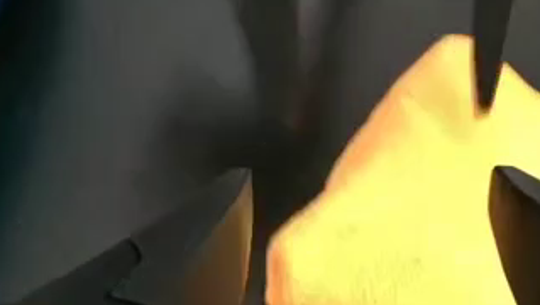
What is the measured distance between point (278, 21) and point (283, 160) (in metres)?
0.065

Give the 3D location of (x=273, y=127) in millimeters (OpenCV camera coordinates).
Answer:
(2, -11, 241)

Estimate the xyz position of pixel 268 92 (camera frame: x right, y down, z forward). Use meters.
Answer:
(0.000, -0.021, 0.189)

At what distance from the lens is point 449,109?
232 millimetres

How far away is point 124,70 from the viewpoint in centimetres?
25.3

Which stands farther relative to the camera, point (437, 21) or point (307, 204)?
point (437, 21)

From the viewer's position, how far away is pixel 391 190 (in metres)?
0.199

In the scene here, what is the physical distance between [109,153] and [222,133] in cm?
4.6

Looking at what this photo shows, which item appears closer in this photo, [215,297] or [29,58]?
[215,297]

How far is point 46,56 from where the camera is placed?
0.835 ft

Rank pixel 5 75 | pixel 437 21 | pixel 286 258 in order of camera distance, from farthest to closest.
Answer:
pixel 437 21 → pixel 5 75 → pixel 286 258

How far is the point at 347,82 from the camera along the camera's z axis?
10.21 inches

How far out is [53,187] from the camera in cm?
21.7

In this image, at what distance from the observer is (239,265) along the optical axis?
0.096 meters

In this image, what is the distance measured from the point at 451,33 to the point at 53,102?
199 mm

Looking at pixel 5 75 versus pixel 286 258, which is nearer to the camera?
pixel 286 258

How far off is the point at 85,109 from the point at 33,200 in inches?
1.78

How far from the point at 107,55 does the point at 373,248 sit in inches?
6.04

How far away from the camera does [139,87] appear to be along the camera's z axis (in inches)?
9.77

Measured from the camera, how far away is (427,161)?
0.693 feet

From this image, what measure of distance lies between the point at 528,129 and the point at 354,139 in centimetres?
8.0

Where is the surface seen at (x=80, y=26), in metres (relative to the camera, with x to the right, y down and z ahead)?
(-0.090, -0.061, 0.267)

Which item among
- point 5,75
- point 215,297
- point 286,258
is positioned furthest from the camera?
point 5,75
